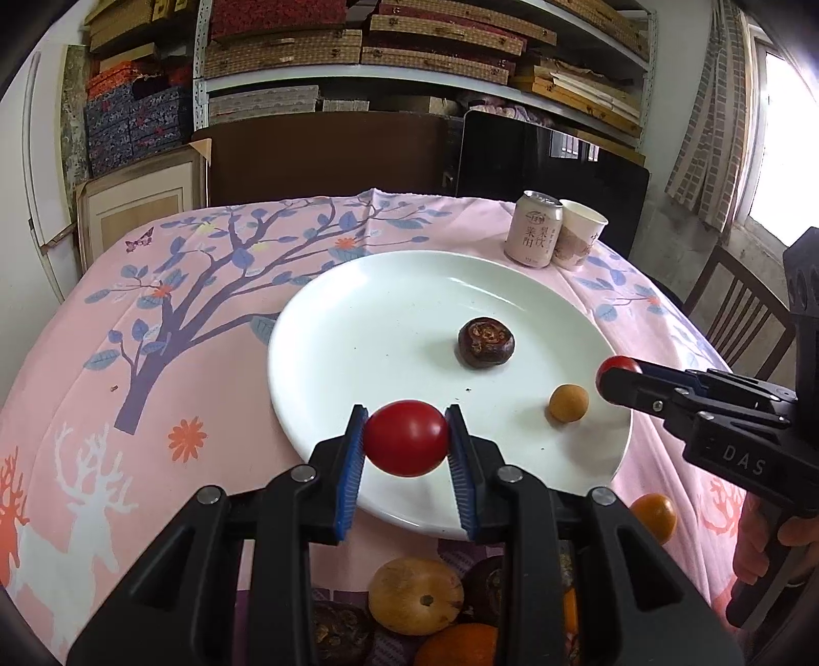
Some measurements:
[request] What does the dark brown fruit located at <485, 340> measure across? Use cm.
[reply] Close to 4.2 cm.
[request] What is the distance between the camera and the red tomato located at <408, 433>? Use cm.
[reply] Approximately 10.0 cm.
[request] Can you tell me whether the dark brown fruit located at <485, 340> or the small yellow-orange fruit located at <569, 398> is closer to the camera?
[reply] Pretty sure it's the small yellow-orange fruit.
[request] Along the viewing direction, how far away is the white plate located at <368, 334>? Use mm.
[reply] Roughly 241 mm.
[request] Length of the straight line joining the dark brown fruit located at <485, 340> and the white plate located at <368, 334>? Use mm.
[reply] Approximately 88 mm.
